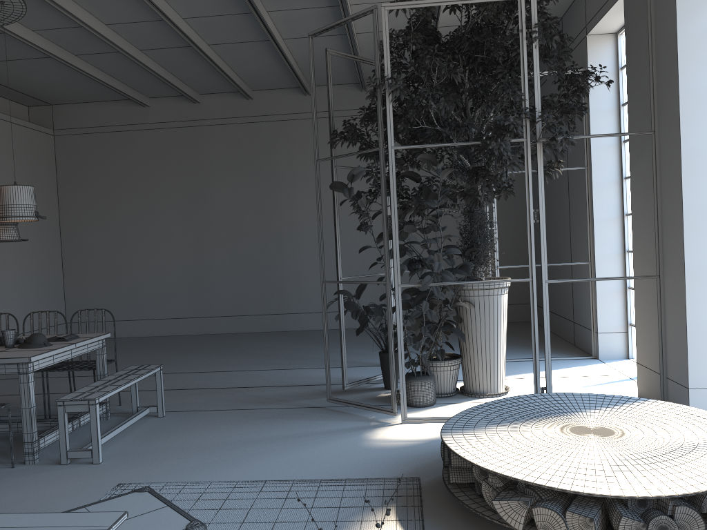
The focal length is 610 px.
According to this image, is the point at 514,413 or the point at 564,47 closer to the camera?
the point at 514,413

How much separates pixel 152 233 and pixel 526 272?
6.73 metres

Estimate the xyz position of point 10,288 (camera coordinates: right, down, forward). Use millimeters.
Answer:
(-5474, 369, 9758)

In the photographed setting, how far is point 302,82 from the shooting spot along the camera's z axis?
9.95 meters

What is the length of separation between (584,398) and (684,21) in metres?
2.78

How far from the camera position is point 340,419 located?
17.1 ft

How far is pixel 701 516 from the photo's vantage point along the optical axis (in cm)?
261

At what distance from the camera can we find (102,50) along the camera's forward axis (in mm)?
8380

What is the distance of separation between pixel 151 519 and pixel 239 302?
332 inches

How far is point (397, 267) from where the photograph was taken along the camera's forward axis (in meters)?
4.99

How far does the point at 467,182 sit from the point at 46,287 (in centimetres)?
854

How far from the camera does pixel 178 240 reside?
36.4ft

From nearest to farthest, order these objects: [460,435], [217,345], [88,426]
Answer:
[460,435], [88,426], [217,345]

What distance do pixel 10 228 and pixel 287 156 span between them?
19.8ft

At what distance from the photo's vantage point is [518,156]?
4.85 m

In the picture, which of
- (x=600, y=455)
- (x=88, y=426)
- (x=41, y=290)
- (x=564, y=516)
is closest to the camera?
(x=564, y=516)

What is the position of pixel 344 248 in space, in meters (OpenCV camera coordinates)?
(-0.15, -0.29, 10.89)

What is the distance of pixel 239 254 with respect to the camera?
11037 mm

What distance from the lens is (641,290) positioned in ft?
17.3

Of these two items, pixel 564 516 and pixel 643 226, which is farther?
pixel 643 226

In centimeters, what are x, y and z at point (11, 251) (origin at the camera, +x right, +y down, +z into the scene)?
(-549, -22, 983)

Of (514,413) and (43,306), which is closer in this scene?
(514,413)

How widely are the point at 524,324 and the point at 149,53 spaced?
7.21 m
